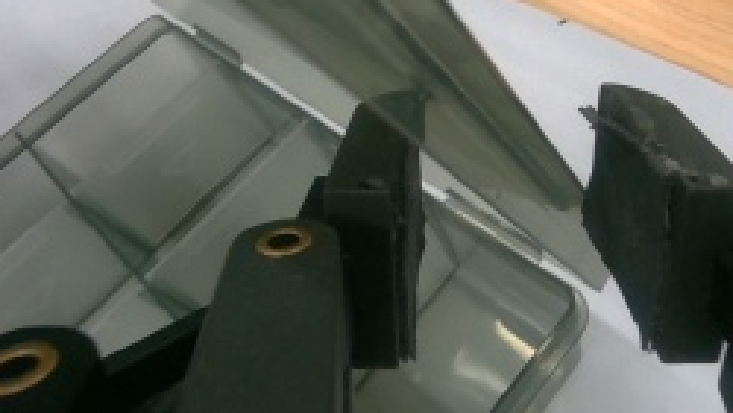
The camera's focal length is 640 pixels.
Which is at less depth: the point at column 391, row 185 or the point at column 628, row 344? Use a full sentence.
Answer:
In the depth comparison of the point at column 391, row 185 and the point at column 628, row 344, the closer one is the point at column 391, row 185.
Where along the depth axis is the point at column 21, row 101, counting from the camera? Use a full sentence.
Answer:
Measured from the camera, the point at column 21, row 101 is 32.5 cm away.
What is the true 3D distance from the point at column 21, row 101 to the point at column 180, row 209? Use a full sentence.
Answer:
Measured in 3D, the distance from the point at column 21, row 101 to the point at column 180, row 209 is 13.6 cm.
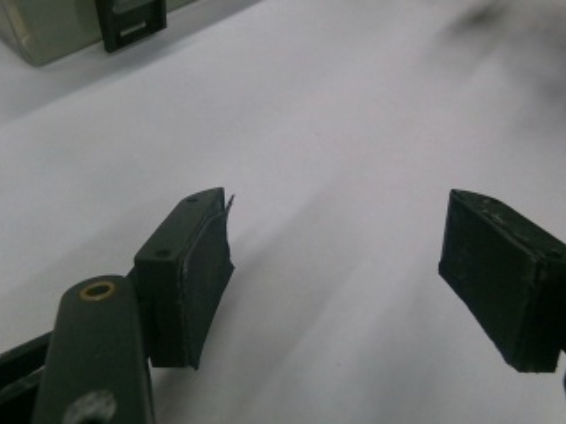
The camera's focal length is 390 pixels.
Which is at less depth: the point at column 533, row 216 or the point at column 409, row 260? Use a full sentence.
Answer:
In the depth comparison of the point at column 533, row 216 and the point at column 409, row 260, the closer one is the point at column 409, row 260.
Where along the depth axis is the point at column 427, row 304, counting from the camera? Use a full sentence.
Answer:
Measured from the camera, the point at column 427, row 304 is 13.7 cm away.
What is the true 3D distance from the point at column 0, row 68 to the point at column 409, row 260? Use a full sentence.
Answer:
Measured in 3D, the distance from the point at column 0, row 68 to the point at column 409, row 260 is 16.2 cm.
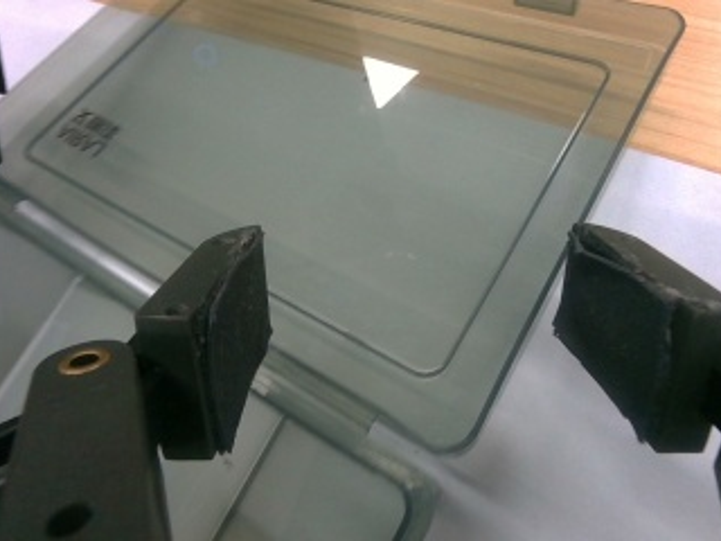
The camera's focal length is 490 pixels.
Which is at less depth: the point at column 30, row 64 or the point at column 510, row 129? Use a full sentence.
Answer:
In the depth comparison of the point at column 30, row 64 and the point at column 510, row 129, the closer one is the point at column 510, row 129.
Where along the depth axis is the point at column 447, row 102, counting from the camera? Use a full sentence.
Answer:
Measured from the camera, the point at column 447, row 102 is 15.9 cm away.
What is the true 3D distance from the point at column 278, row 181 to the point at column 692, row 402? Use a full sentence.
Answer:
Measured in 3D, the distance from the point at column 278, row 181 to the point at column 692, row 402 is 13.4 cm.
